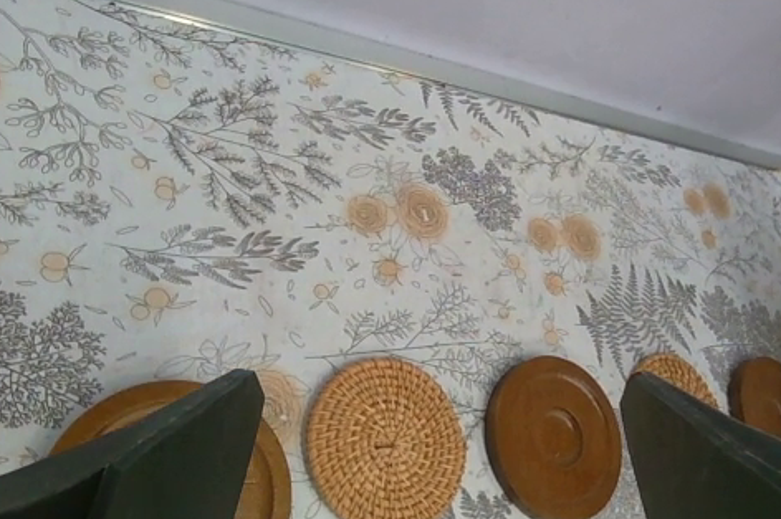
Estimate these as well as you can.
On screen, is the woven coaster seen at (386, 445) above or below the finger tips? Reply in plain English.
The woven coaster seen at (386, 445) appears below the finger tips in the picture.
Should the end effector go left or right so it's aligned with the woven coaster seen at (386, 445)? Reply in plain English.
The side of the gripper that the woven coaster seen at (386, 445) is on is the left.
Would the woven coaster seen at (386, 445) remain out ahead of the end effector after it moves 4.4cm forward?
Yep.
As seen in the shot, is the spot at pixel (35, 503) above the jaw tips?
Nope.
